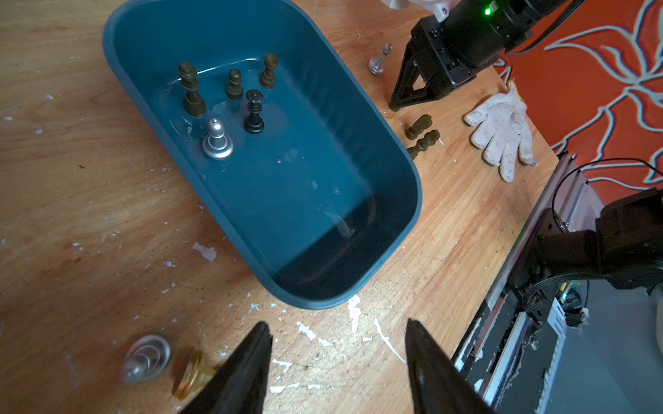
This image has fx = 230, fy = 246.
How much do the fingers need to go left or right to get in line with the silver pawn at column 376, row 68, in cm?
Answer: right: 5.9 cm
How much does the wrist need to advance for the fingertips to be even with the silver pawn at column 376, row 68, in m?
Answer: 0.315 m
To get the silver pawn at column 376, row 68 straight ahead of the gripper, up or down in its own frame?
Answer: up
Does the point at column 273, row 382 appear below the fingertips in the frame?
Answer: yes
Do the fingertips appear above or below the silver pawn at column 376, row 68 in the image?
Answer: below
